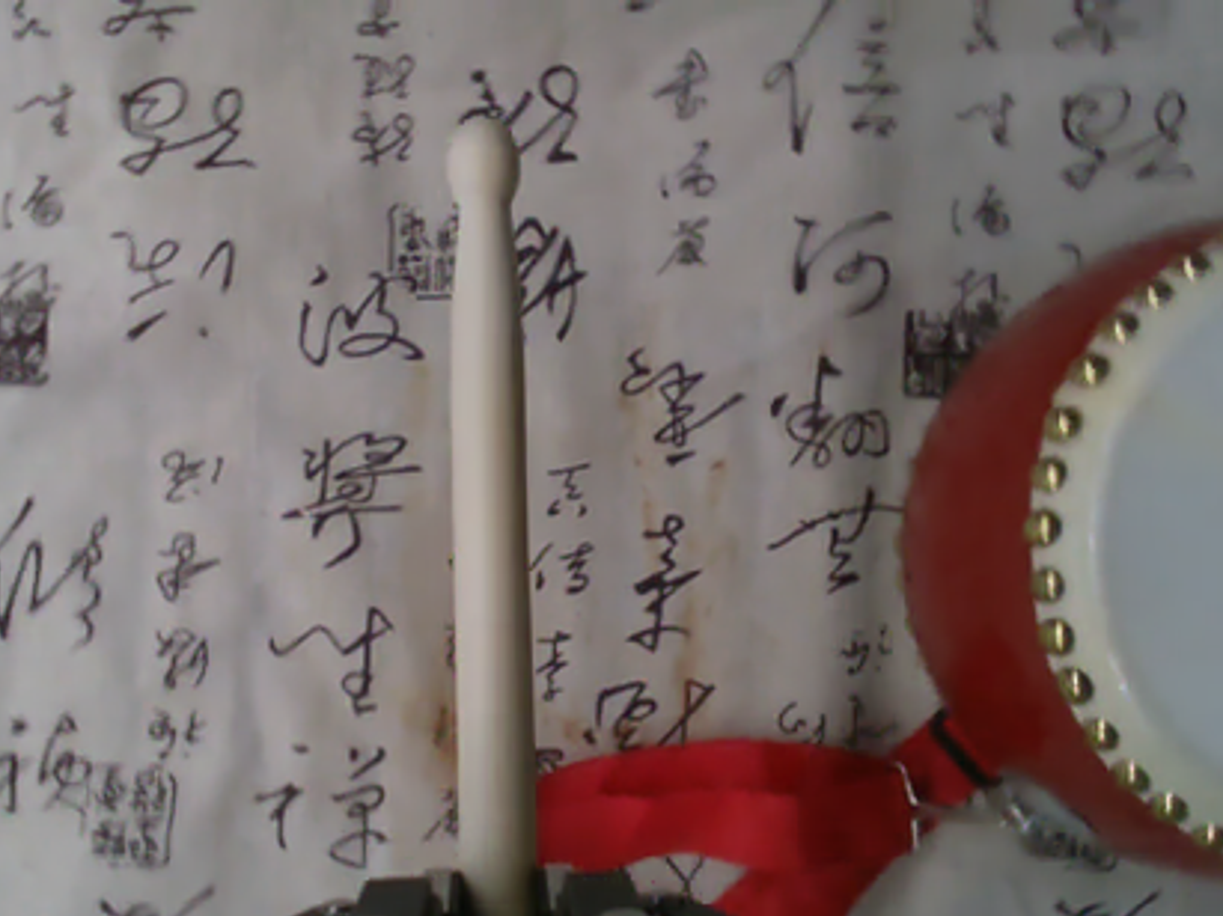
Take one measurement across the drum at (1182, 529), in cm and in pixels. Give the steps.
True span ≈ 16.3 cm
Opposite edges: (1182, 233), (1182, 866)
Apparent span = 866 - 233 = 633 px
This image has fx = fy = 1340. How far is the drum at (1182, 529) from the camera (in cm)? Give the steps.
Distance = focal length · true span / apparent span = 1340 · 16.3 / 633 = 34.5 cm
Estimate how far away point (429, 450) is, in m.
0.432
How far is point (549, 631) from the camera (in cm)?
43.2
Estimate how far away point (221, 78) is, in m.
0.433
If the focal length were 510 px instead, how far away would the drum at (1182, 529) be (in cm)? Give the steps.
Distance = focal length · true span / apparent span = 510 · 16.3 / 633 = 13.1 cm
